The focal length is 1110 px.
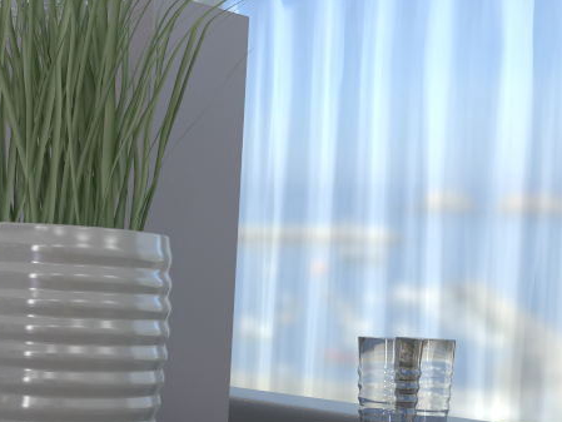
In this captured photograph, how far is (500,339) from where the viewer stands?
417cm

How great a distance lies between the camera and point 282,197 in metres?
5.04

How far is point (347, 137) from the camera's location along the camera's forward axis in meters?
4.83

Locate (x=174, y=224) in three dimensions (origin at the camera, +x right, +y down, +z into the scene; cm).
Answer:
(-9, 1, 88)

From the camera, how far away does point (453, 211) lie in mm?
4336

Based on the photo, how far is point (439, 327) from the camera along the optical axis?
14.1 feet

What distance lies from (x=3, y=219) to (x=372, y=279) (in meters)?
3.98

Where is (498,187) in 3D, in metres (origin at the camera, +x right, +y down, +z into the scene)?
(0.83, -0.09, 4.26)

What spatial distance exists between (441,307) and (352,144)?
0.90 m

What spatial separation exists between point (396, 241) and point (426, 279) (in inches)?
8.1

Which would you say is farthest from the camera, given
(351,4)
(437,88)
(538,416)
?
(351,4)

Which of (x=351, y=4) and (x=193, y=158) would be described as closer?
(x=193, y=158)

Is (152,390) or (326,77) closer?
(152,390)

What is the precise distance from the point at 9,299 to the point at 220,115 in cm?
30

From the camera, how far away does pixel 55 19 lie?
71 centimetres

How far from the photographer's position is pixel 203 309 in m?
0.90

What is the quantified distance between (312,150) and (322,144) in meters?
0.06

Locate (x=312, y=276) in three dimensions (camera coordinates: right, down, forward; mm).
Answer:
(139, 291, 4950)

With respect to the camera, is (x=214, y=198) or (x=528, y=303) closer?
(x=214, y=198)

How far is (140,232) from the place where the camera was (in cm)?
71

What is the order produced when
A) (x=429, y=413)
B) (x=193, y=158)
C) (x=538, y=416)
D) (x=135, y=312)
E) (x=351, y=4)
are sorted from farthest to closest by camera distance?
(x=351, y=4) → (x=538, y=416) → (x=429, y=413) → (x=193, y=158) → (x=135, y=312)

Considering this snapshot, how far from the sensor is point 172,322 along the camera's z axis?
2.89 ft

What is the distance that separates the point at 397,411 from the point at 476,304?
124 inches
